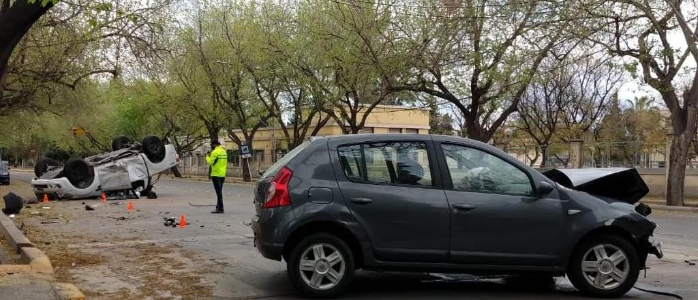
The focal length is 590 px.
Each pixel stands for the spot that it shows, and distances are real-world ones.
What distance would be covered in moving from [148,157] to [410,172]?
15446mm

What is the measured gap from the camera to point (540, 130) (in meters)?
41.6

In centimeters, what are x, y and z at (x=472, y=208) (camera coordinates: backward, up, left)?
(-574, -57, -119)

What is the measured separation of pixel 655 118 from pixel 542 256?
43.4 metres

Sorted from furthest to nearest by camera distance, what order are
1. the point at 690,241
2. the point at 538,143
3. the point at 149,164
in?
the point at 538,143 > the point at 149,164 > the point at 690,241

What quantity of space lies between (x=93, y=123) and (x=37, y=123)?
9.59 meters

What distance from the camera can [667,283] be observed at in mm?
6754

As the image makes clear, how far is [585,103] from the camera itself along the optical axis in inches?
1626

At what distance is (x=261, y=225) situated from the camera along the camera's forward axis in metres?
5.75

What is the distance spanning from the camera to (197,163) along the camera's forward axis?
64.2 m

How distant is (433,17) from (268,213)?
17017 mm

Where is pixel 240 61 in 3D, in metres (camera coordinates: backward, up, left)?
(-31.45, 4.71, 5.76)

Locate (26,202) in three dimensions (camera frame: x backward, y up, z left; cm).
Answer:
(-1680, -149, 911)

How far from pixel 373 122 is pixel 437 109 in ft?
58.1

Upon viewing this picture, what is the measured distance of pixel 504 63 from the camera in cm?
2061

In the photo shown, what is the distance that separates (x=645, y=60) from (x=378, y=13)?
31.7 feet

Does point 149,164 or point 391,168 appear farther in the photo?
point 149,164

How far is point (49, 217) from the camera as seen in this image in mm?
13047

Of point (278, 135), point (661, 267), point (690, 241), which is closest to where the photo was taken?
point (661, 267)

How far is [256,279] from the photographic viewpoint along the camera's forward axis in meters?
6.57

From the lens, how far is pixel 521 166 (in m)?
5.91

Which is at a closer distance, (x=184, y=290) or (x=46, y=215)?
(x=184, y=290)

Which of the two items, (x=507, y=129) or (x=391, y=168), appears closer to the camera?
(x=391, y=168)
